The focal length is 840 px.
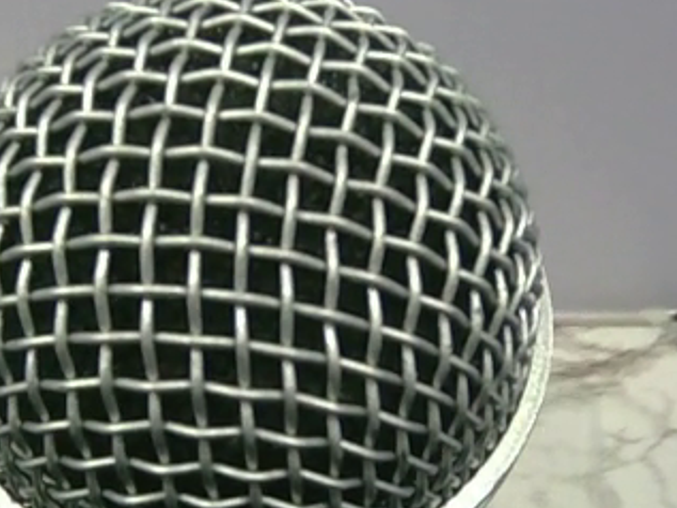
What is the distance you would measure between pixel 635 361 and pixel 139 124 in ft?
2.30

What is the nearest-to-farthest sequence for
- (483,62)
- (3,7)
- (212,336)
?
(212,336) → (3,7) → (483,62)

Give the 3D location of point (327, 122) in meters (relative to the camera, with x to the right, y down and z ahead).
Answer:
(-0.001, -0.011, 0.074)

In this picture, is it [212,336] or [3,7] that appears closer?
[212,336]

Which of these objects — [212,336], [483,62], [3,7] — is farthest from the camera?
[483,62]

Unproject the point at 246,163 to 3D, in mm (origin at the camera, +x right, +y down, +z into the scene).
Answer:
(-8, -7, 71)

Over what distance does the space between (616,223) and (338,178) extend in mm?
631

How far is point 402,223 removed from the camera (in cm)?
7.4

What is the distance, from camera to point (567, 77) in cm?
55.5

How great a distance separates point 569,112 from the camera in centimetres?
57.7

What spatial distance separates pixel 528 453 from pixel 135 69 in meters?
0.62

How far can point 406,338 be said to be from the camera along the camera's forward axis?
7.2 centimetres

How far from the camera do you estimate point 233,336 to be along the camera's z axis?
0.07 meters

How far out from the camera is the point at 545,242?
0.68 m

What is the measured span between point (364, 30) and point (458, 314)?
28 mm

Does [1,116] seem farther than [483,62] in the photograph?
No

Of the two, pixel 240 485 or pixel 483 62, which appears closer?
pixel 240 485

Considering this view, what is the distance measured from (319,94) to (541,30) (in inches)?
19.05

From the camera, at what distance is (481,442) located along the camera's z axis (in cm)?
8.0

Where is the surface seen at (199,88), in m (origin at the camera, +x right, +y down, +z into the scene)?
(-0.012, -0.014, 0.074)

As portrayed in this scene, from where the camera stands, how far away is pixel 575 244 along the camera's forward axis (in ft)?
2.24

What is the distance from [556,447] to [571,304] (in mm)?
144

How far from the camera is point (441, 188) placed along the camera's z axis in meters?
0.08
